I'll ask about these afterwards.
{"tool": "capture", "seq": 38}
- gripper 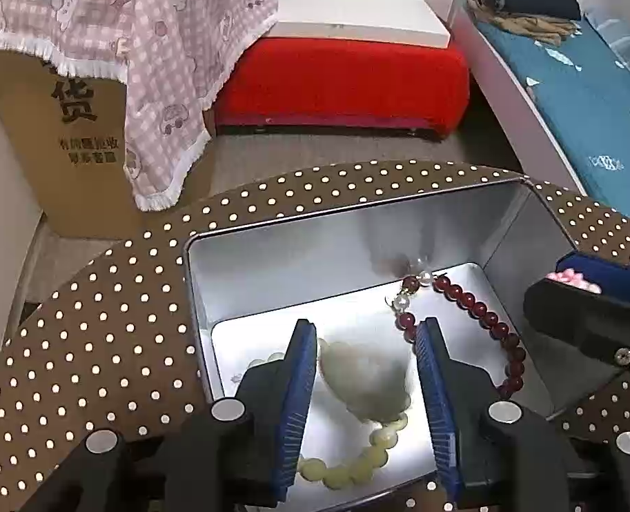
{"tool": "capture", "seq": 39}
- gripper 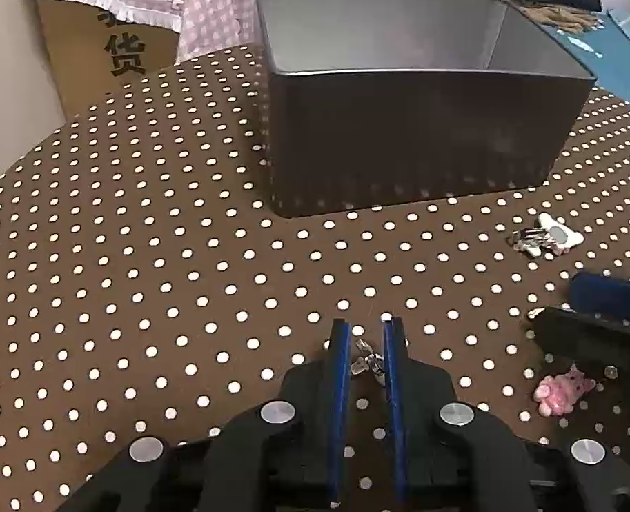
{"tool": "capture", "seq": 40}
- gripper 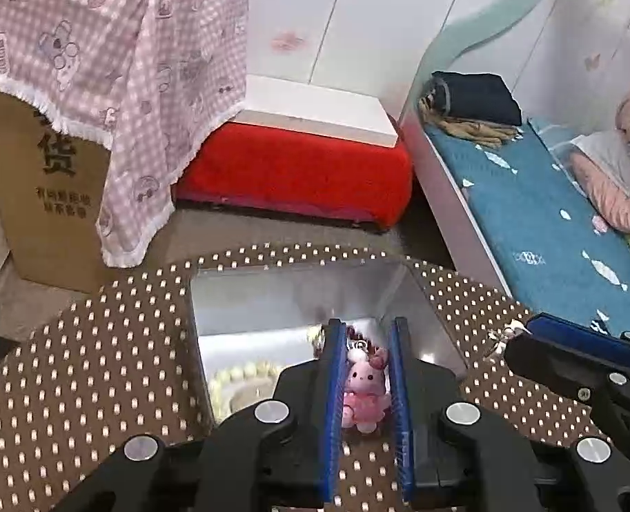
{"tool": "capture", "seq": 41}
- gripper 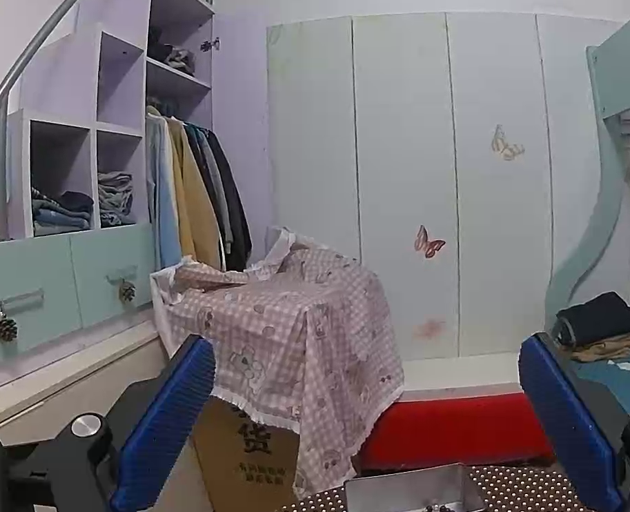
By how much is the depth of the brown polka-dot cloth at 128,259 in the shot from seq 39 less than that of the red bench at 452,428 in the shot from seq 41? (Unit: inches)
48.3 in
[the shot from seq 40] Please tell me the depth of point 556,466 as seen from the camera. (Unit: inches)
approximately 2.6 in
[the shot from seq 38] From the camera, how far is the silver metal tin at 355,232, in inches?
approximately 6.3 in
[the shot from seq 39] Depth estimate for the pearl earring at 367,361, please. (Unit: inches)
approximately 5.5 in
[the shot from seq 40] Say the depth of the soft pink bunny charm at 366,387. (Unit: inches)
approximately 4.9 in
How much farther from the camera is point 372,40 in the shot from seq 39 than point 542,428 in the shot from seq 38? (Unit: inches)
5.5 in
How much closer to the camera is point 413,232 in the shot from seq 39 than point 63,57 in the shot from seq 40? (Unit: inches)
17.0 in
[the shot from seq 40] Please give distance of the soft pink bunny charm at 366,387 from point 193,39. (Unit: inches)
approximately 35.0 in
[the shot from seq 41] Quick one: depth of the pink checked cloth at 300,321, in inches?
approximately 40.5 in
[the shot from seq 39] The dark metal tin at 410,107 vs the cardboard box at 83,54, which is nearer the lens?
the dark metal tin
